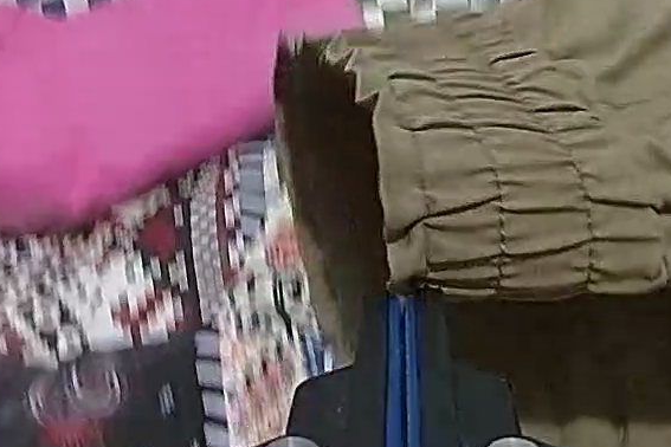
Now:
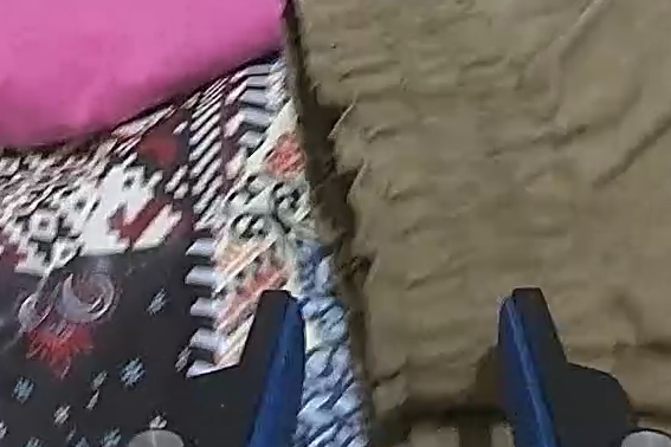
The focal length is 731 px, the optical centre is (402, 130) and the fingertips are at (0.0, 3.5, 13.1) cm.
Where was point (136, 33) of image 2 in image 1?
[128, 111]
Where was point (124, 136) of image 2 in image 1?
[122, 223]
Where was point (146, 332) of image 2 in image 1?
[157, 427]
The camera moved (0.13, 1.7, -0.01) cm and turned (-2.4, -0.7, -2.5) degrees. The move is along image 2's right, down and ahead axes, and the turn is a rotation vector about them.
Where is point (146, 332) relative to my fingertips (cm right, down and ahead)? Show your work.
Match in image 1: (157, 427)
Lens distortion: too large to triangulate
Estimated depth ≈ 19.8 cm
Right of the camera ≈ -7.5 cm
Down from the camera ≈ 5.9 cm
From the fingertips = (right, down, depth) - fingertips = (-7.5, 5.9, 19.8) - (0.0, 3.5, 13.1) = (-7.5, 2.4, 6.7) cm
Between the fingers? no
